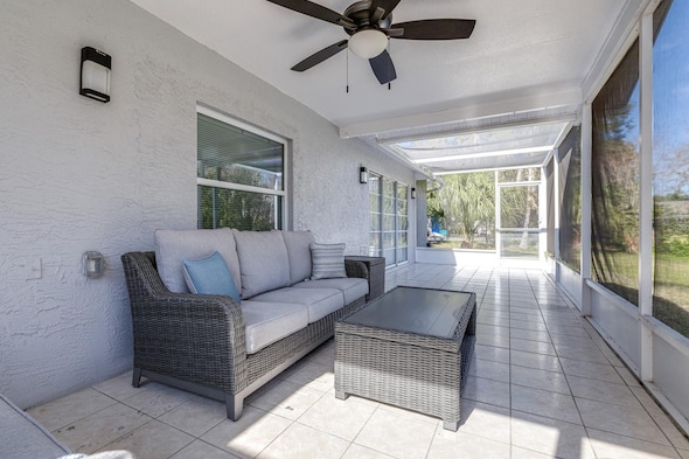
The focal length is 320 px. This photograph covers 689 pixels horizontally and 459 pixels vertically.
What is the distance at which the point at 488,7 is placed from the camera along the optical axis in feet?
8.28

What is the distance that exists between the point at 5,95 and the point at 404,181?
26.5ft

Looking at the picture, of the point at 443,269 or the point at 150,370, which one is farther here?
the point at 443,269

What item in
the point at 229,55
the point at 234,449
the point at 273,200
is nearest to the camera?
the point at 234,449

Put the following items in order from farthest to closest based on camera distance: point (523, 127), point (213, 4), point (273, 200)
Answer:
point (523, 127) > point (273, 200) > point (213, 4)

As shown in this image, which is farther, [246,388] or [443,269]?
[443,269]

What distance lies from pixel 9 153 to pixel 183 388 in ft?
5.61

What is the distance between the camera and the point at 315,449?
5.24 feet

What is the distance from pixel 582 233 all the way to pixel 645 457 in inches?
122

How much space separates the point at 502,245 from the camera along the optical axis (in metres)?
9.07

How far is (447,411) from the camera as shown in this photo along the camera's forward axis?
1749 millimetres

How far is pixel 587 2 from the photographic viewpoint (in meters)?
2.49

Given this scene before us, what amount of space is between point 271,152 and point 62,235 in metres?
2.42

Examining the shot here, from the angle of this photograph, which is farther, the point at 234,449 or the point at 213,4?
the point at 213,4

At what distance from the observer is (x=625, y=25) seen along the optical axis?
8.41 ft

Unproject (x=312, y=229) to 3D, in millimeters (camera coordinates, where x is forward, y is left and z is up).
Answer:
(4616, 471, 2)

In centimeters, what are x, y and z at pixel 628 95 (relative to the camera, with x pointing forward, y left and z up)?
(268, -235, 111)

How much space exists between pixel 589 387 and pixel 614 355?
82 cm

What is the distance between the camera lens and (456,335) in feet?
5.99

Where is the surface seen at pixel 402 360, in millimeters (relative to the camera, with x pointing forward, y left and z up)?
(1888, -338, -768)

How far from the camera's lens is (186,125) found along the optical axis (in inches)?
110

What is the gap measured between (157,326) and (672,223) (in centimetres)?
324

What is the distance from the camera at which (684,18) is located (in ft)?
6.00
